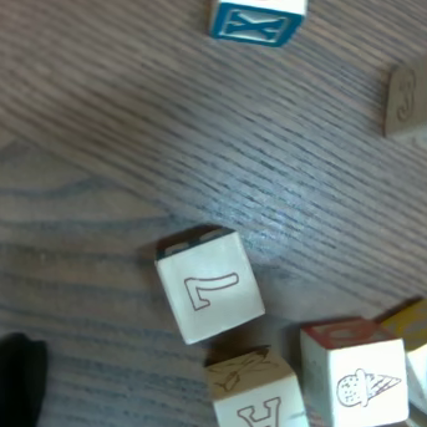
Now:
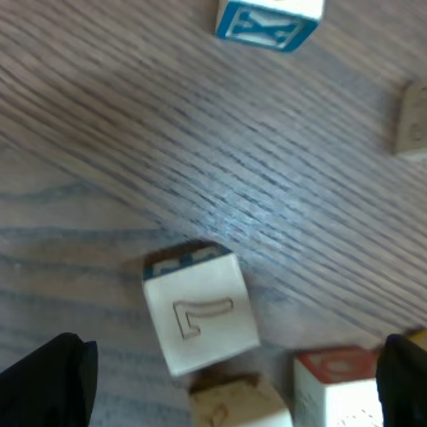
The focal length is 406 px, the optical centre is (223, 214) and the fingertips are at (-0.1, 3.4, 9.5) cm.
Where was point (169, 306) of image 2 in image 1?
[180, 282]
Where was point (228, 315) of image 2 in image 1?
[235, 288]
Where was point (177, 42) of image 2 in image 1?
[175, 44]
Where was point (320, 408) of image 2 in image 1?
[325, 371]
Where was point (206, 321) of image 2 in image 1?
[214, 294]
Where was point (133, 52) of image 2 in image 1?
[136, 56]
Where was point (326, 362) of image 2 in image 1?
[330, 331]
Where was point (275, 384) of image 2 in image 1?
[283, 353]
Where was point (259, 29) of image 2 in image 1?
[250, 26]
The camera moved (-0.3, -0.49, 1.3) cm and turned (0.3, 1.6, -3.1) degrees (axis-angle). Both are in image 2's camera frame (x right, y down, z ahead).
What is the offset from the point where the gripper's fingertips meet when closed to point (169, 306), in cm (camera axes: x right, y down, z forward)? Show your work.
In image 1: (180, 282)
Lens distortion: small
Corrected for the turn = (180, 282) rotated by (-0.3, -1.6, 3.1) degrees = (165, 282)
Shift in y = 282 − 306 = -24 px
Pixels from centre = 282 − 214 = 68 px
Depth = (focal length × move down − pixels from centre × move ahead) ÷ shift = (406 × (-0.49) − 68 × 1.3) ÷ (-24) = (-198.94 − 88.4) ÷ (-24) = -287.34 ÷ (-24) = 12.0 cm
Right of the camera = (x − centre x) × depth ÷ focal length = (169 − 223) × 12.0 ÷ 406 = -1.6 cm
Down from the camera = (y − centre y) × depth ÷ focal length = (306 − 214) × 12.0 ÷ 406 = 2.7 cm
From the fingertips = (right, down, depth) − fingertips = (-1.6, 2.7, 12.0) − (-0.1, 3.4, 9.5) = (-1.5, -0.7, 2.5) cm
Between the fingers? no
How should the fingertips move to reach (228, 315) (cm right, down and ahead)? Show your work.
In image 1: (235, 288)
Lens distortion: small
Corrected for the turn = (235, 288) rotated by (-0.3, -1.6, 3.1) degrees = (220, 290)
Shift in y = 290 − 315 = -25 px
Pixels from centre = 290 − 214 = 76 px
Depth = (focal length × move down − pixels from centre × move ahead) ÷ shift = (406 × (-0.49) − 76 × 1.3) ÷ (-25) = (-198.94 − 98.8) ÷ (-25) = -297.74 ÷ (-25) = 11.9 cm
Right of the camera = (x − centre x) × depth ÷ focal length = (228 − 223) × 11.9 ÷ 406 = 0.1 cm
Down from the camera = (y − centre y) × depth ÷ focal length = (315 − 214) × 11.9 ÷ 406 = 3.0 cm
From the fingertips = (right, down, depth) − fingertips = (0.1, 3.0, 11.9) − (-0.1, 3.4, 9.5) = (0.2, -0.4, 2.4) cm
Between the fingers? no
